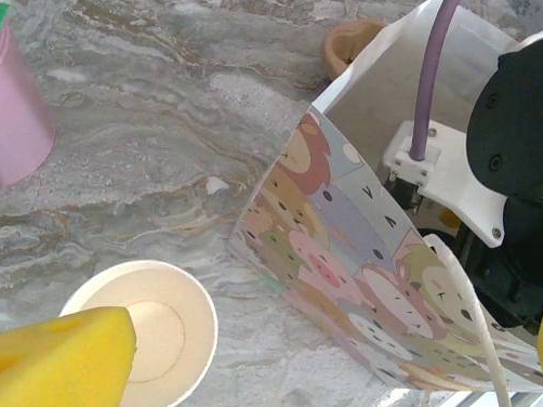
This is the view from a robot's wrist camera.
Q: Measure the sideways offset of the cartoon-printed paper bag near x=320, y=227 from the jaws. Tell me briefly.
A: Just about 0.8 centimeters to the left.
Q: Would moving the gripper 10 centimeters in its pointing direction leave it still before the unlidded cup near x=15, y=117? Reply YES or NO.
A: YES
Q: Operator check: the paper cup near x=171, y=311 left or right of TCP? Tell me briefly.
A: Going by the photo, left.
Q: Quick one: lateral offset from the jaws to the unlidded cup near x=15, y=117? Tell me briefly.
A: Something like 23.4 centimeters to the left.
